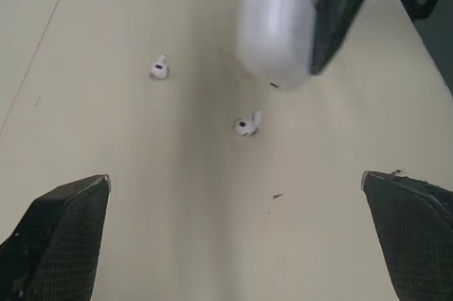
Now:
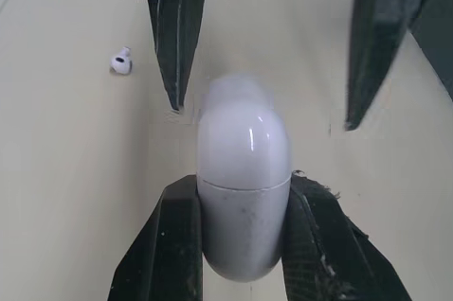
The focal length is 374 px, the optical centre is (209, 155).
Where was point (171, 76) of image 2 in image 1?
moved
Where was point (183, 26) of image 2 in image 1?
moved
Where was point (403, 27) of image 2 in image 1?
moved
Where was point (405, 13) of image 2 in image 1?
moved
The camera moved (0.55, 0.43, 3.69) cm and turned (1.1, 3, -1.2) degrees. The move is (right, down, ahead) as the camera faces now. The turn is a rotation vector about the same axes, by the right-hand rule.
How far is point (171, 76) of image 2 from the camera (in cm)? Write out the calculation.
In image 1: it moved, so can't triangulate
Depth by eye ~ 10.9 cm
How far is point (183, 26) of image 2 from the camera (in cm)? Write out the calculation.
In image 1: it moved, so can't triangulate
Depth by eye ~ 10.9 cm
